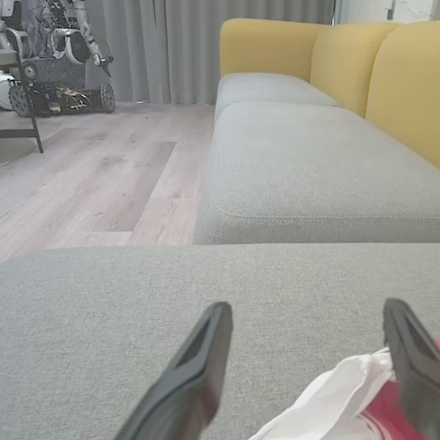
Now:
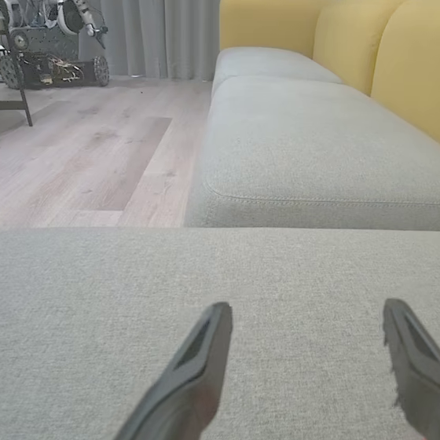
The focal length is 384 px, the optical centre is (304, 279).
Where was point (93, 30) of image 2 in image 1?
[99, 59]
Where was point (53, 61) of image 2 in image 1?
[61, 90]
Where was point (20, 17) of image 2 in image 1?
[28, 49]
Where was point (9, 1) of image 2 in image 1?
[19, 34]
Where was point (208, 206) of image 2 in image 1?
[215, 225]
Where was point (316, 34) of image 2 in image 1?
[312, 59]
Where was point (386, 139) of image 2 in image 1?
[378, 159]
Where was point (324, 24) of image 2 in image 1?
[319, 50]
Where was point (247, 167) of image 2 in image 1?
[251, 189]
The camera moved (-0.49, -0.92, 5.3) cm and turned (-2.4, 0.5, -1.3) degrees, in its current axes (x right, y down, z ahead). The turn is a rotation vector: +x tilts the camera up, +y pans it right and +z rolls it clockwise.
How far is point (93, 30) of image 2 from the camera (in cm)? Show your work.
Same point in image 1: (99, 59)
Lens distortion: too large to triangulate
Estimated depth ≈ 268.4 cm
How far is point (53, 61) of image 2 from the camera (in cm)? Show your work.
Same point in image 1: (61, 90)
Lens distortion: too large to triangulate
Estimated depth ≈ 258.3 cm
